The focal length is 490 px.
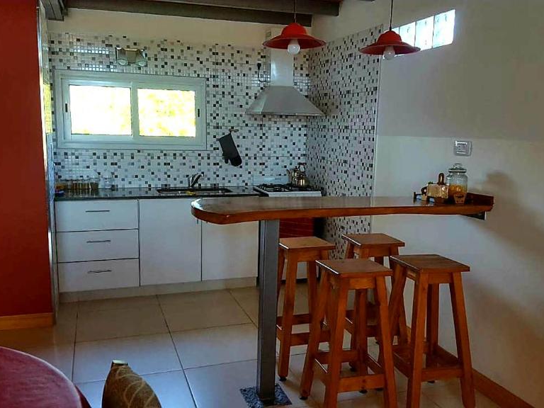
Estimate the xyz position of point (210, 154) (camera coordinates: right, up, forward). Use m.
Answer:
(-0.58, 0.47, 4.62)

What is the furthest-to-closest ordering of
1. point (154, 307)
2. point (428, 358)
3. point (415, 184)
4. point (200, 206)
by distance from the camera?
point (154, 307), point (415, 184), point (428, 358), point (200, 206)

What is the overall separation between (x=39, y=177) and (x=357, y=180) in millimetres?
2372

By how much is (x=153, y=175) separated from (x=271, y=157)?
1162mm

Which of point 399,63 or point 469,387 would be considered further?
point 399,63

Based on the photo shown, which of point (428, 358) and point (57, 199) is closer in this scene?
point (428, 358)

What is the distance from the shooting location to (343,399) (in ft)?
8.58

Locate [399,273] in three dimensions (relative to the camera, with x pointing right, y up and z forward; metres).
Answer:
(0.66, -0.36, 2.52)

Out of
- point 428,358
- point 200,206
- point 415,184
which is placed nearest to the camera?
point 200,206

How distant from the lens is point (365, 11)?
150 inches

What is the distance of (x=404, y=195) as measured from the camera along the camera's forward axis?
132 inches

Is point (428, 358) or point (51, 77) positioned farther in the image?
point (51, 77)

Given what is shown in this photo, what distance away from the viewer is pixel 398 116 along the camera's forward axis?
341 cm

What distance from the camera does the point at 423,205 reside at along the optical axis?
2497mm

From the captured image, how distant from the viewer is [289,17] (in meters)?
4.52

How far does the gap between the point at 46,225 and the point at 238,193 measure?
1.55 m

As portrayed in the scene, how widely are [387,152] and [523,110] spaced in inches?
48.3

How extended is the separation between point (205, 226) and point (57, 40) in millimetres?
1978

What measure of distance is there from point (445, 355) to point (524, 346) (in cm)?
39

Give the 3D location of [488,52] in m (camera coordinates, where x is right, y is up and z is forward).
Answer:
(1.15, 0.80, 2.58)

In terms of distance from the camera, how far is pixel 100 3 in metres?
3.97

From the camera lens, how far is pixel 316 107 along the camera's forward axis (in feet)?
14.9

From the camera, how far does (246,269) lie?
4349 millimetres
